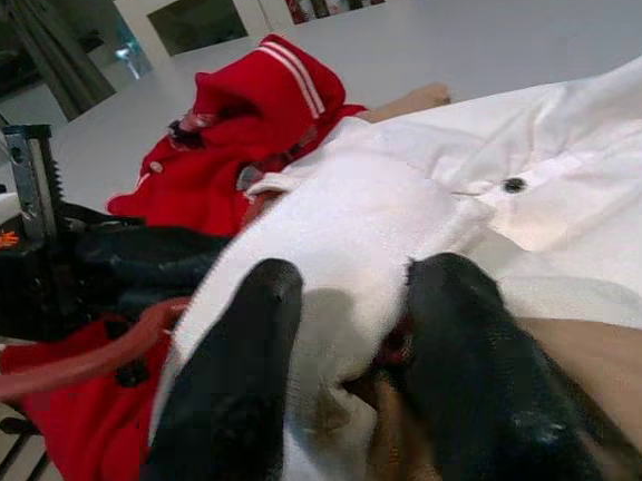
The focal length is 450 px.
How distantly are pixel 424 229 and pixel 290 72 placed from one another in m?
0.206

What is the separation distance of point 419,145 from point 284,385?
24.0 cm

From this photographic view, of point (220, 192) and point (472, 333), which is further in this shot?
point (220, 192)

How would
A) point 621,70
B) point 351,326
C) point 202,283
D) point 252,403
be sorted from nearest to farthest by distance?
point 252,403 < point 351,326 < point 202,283 < point 621,70

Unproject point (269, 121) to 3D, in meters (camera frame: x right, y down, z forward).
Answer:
(-0.035, -0.079, 0.297)

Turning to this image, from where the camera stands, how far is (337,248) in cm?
11.8

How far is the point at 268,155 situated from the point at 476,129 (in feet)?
0.467

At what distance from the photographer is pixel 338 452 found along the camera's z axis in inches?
3.68

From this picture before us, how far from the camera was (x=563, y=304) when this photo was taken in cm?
14.5

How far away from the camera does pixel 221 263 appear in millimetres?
138

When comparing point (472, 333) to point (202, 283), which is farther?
point (202, 283)

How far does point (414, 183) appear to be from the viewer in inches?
5.30

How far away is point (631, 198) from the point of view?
0.181 meters

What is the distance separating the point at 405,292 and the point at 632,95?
20.2 centimetres

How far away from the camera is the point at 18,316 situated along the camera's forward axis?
0.161 meters

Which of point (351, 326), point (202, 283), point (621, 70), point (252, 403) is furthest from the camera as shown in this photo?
point (621, 70)

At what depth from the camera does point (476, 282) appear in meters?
0.085

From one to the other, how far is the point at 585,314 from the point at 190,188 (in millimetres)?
254

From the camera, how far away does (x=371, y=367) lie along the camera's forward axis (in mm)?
110

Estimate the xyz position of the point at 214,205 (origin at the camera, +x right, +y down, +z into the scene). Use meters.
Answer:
(-0.073, -0.024, 0.304)

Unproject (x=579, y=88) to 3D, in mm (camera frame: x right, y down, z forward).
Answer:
(143, -84, 246)

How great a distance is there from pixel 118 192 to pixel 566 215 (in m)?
0.379

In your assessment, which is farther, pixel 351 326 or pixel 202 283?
pixel 202 283
